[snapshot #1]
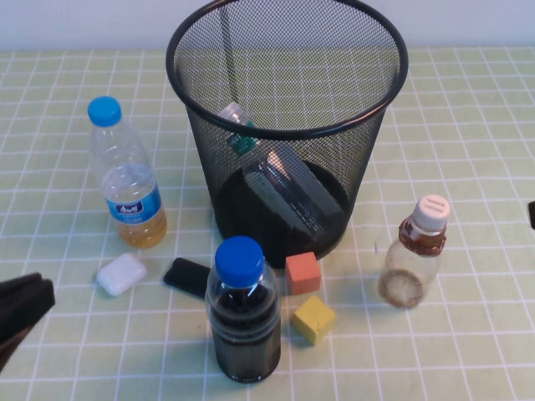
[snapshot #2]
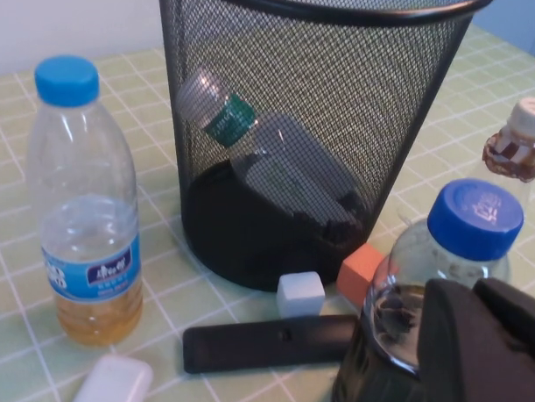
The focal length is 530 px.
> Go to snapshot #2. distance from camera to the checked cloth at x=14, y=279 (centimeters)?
Roughly 43.9 cm.
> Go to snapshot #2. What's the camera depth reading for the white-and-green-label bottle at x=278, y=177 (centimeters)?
About 37.7 cm.
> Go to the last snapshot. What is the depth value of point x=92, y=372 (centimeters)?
Its depth is about 36.5 cm.
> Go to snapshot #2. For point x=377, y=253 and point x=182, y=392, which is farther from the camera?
point x=377, y=253
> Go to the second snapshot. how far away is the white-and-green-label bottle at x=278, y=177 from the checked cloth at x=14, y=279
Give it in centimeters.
Around 24.0 cm.
